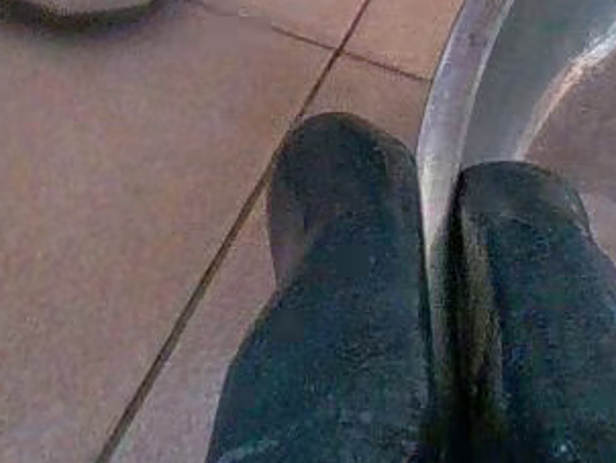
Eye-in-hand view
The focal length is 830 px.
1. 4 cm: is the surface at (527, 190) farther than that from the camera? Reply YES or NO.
YES
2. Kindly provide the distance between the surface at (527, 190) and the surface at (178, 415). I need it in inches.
3.3 in
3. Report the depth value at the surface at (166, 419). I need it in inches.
5.7 in
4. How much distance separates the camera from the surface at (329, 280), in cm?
7.0 cm
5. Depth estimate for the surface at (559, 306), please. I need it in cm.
6.6 cm
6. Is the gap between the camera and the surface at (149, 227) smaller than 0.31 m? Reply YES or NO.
YES
